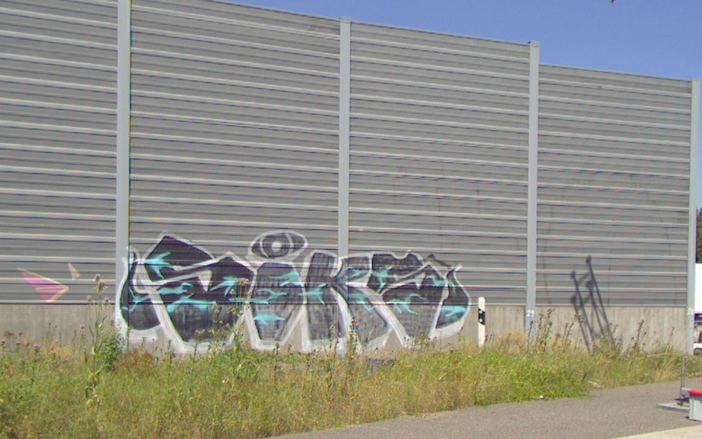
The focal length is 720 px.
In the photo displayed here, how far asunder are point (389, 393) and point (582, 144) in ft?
28.7

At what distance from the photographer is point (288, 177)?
12.8 meters

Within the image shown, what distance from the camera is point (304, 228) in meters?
12.8

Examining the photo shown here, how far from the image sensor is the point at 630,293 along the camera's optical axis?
1571 cm

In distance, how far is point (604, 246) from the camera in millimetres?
15488

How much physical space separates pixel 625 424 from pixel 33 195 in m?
8.69

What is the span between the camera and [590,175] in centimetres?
1543

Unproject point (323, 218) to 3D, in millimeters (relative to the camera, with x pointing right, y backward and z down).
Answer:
(-514, -13054, -25)

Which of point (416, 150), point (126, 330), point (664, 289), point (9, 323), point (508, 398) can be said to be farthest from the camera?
point (664, 289)

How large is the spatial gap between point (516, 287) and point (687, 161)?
16.1 feet

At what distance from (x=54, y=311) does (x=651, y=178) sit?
12.3 metres

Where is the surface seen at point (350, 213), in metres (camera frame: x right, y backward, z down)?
(-0.04, -13.32, -0.09)

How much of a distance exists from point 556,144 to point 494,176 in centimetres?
152

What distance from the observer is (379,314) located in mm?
13495

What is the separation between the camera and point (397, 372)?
10.5 meters

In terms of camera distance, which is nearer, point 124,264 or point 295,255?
point 124,264

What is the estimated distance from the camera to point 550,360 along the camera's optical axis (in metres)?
12.3

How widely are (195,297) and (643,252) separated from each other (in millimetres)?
9617

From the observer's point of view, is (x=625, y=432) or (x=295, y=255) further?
(x=295, y=255)

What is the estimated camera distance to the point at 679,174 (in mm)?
16333

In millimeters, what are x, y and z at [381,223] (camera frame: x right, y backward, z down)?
(538, -13513, 92)

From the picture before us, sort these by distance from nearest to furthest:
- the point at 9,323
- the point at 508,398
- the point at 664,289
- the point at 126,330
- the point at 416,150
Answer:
the point at 508,398
the point at 9,323
the point at 126,330
the point at 416,150
the point at 664,289

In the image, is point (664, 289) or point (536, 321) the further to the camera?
point (664, 289)
